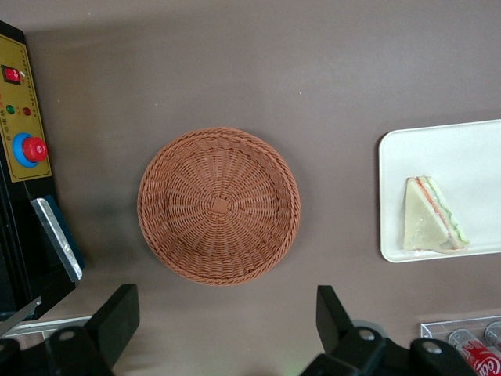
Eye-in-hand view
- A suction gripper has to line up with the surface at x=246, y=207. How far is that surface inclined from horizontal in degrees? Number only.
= 1
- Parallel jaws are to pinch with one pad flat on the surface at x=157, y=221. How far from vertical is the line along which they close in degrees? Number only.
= 58
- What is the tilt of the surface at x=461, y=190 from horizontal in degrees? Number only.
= 0
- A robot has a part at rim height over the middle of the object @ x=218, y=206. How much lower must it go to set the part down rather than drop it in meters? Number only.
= 0.046
